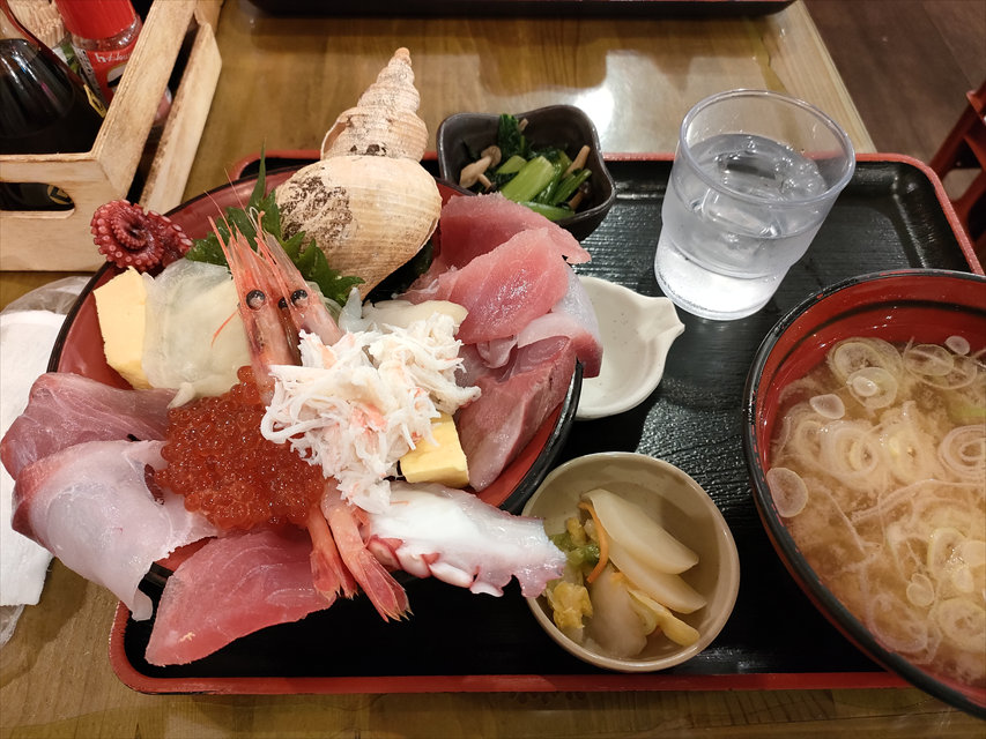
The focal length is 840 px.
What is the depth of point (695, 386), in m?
0.378
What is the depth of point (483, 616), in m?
0.316
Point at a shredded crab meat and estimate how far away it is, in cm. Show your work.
Position in the image: (365, 402)
Edge pixels: (294, 448), (458, 342)
Size in pixels = √((458 - 294)² + (448 - 342)²) = 195 px
Physical size ≈ 6.5 cm
Depth = focal length × physical size / size in pixels = 840 × 6.5 / 195 = 28.0 cm
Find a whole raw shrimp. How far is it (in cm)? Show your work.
Position in the image: (276, 345)
Edge pixels: (259, 214), (384, 616)
Size in pixels = √((384 - 259)² + (616 - 214)²) = 421 px
Physical size ≈ 14.9 cm
Depth = focal length × physical size / size in pixels = 840 × 14.9 / 421 = 29.7 cm
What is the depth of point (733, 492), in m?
0.346
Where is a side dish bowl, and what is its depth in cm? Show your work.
Position in the image: (674, 519)
Edge pixels: (591, 454), (709, 643)
Size in pixels = √((709 - 591)² + (643 - 454)²) = 223 px
Physical size ≈ 8.5 cm
Depth = focal length × physical size / size in pixels = 840 × 8.5 / 223 = 32.0 cm
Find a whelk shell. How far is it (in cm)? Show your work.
Position in the image: (369, 183)
Edge pixels: (343, 273), (406, 49)
Size in pixels = √((406 - 343)² + (273 - 49)²) = 233 px
Physical size ≈ 9.3 cm
Depth = focal length × physical size / size in pixels = 840 × 9.3 / 233 = 33.5 cm
